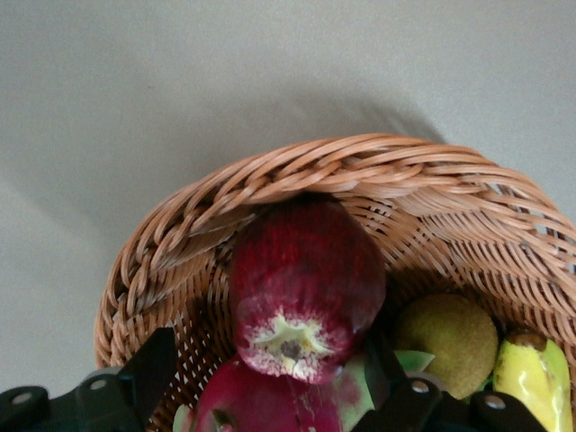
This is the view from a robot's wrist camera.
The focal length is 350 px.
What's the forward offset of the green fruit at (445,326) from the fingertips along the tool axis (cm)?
1.0 centimeters
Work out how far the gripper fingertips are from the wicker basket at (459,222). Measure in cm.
10.8 centimeters
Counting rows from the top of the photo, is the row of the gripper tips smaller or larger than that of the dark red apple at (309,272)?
larger
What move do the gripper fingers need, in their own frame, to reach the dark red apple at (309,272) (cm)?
1.7 centimeters right, 4.7 centimeters up and 3.7 centimeters back
